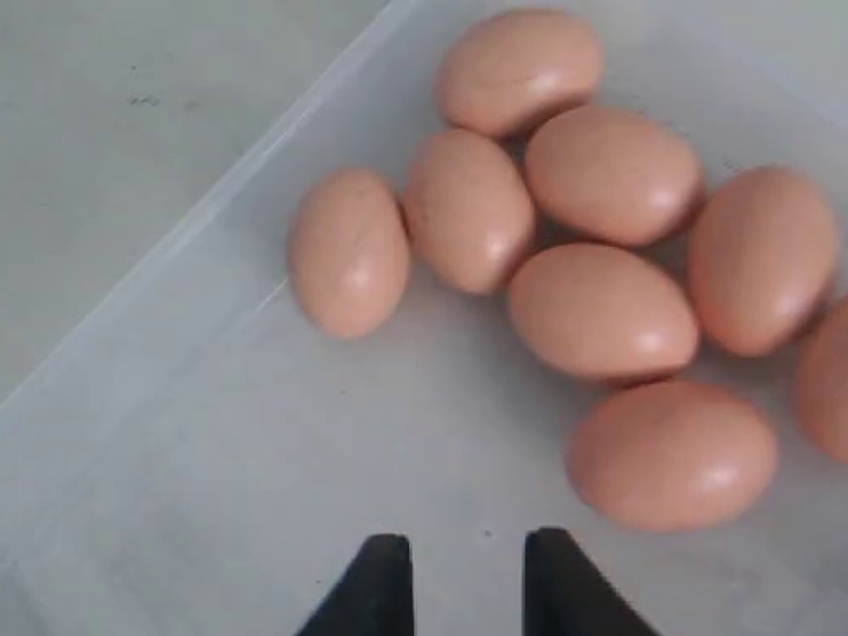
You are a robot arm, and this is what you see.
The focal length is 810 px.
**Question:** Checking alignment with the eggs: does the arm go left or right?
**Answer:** right

